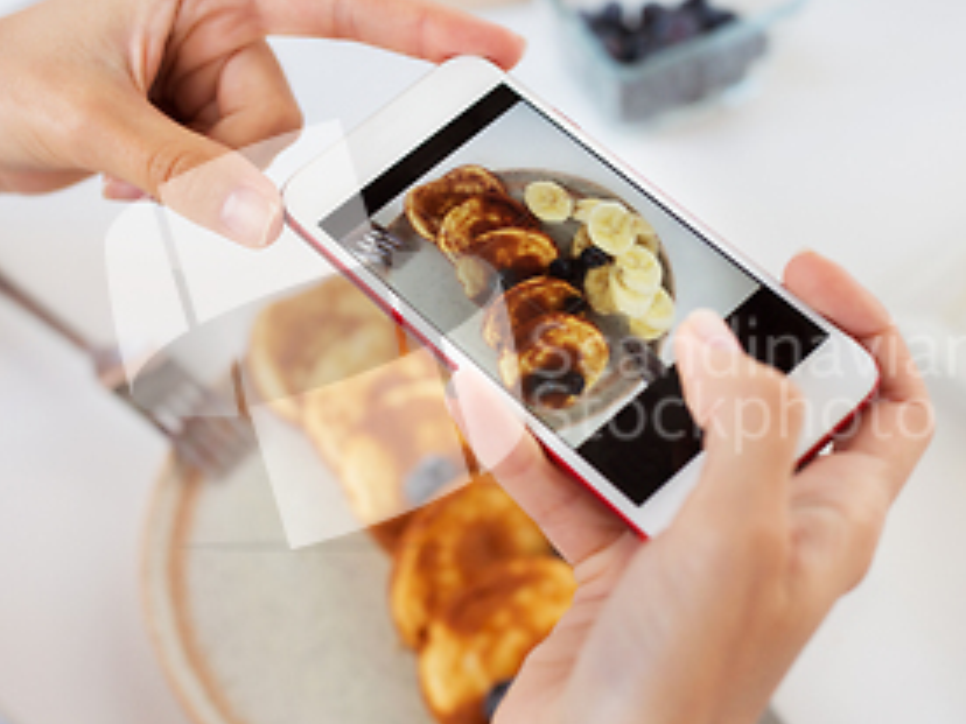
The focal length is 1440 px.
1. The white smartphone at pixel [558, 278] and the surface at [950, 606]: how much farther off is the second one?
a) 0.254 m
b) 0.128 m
b) 0.128 m
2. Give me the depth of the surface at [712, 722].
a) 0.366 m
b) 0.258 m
a) 0.366 m
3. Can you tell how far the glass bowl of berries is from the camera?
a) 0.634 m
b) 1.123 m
a) 0.634 m
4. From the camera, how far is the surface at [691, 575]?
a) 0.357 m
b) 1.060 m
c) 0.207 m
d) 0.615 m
a) 0.357 m
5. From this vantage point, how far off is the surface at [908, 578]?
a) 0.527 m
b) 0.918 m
a) 0.527 m
